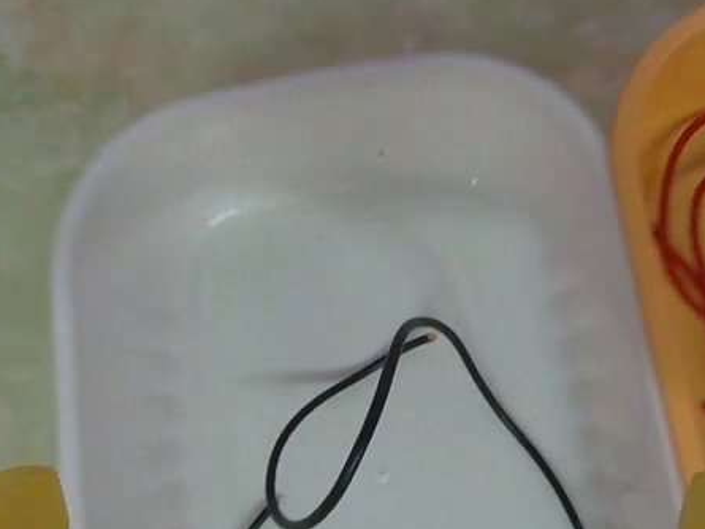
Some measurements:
From where this photo was taken, how far away is the point at (111, 98)?
=> 26.0 cm
Which is farther out, the point at (422, 309) or the white tray near (129, 365)?
=> The point at (422, 309)
How far away does the point at (227, 159) sit from the point where this was shot?
=> 20.8 cm
Calculate the distance from the white tray near (129, 365) to the point at (111, 98).
=> 12.2 cm
Give me the depth of the point at (8, 493).
=> 7.9 cm
Which is at less depth: the point at (341, 121) or the point at (347, 249)?
=> The point at (341, 121)
Report the depth value at the point at (260, 2).
=> 26.0 cm
